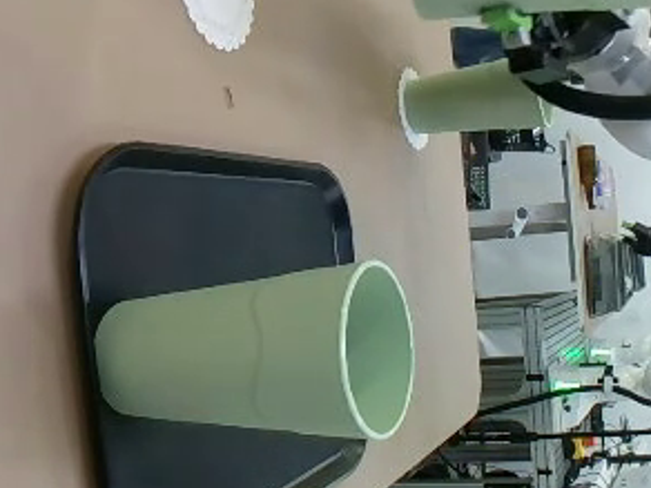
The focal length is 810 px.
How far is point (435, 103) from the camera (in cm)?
94.0
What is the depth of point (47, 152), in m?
0.381
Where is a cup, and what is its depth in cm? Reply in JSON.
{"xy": [308, 350], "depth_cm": 35.2}
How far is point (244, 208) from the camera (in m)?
0.586
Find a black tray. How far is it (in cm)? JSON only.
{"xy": [175, 219], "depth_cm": 49.5}
